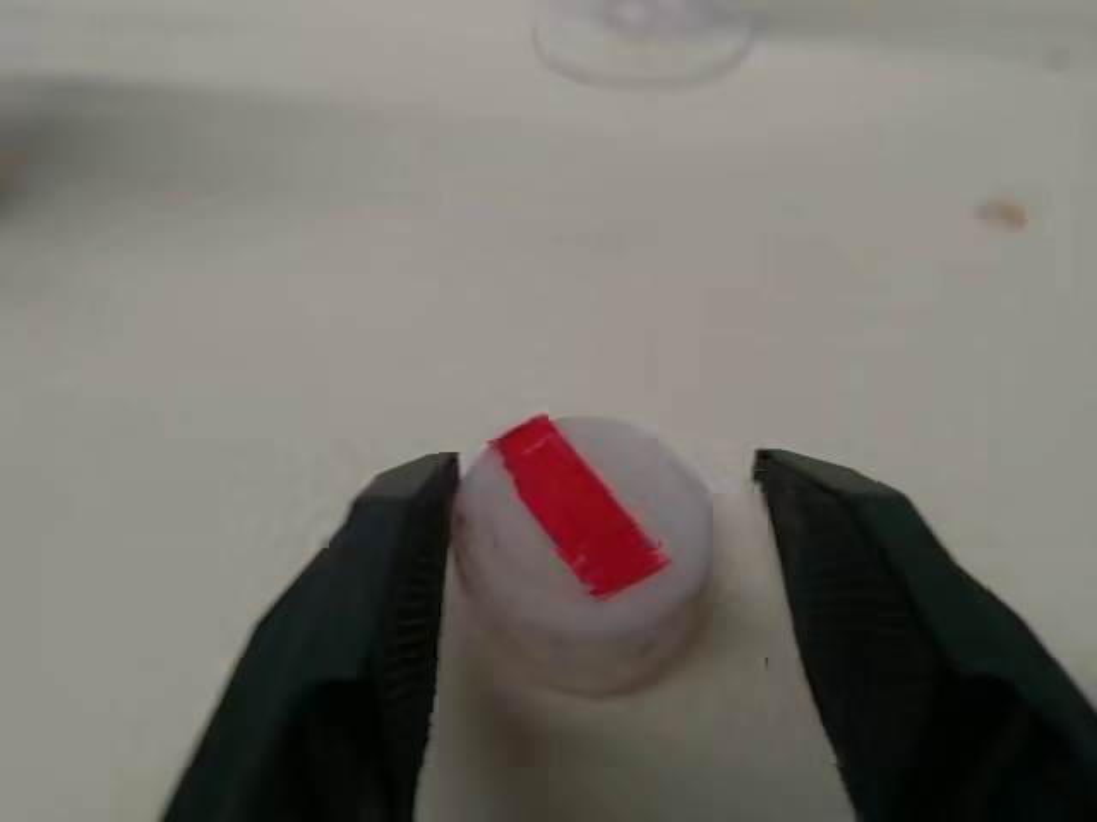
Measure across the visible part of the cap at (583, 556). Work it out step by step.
Real span: about 3.9 cm
Edges: (583, 418), (583, 692)
Span in pixels = 692 - 418 = 274 px
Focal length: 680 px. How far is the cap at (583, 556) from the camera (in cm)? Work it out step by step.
Distance = focal length * real span / span in pixels = 680 * 3.9 / 274 = 9.7 cm
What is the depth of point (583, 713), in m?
0.09
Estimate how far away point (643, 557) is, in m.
0.09
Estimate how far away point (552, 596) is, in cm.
8.7
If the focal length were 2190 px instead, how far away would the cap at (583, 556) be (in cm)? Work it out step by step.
Distance = focal length * real span / span in pixels = 2190 * 3.9 / 274 = 31.2 cm
